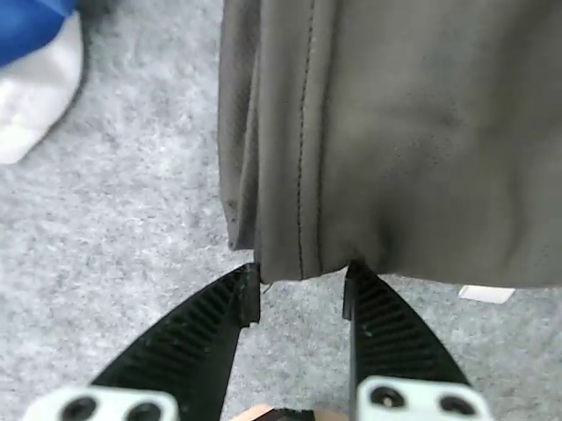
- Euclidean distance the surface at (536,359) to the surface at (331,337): 8 cm
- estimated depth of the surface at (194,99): 11 cm
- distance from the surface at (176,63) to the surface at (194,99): 1 cm
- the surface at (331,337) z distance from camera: 15 cm
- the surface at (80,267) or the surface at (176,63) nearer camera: The surface at (176,63)
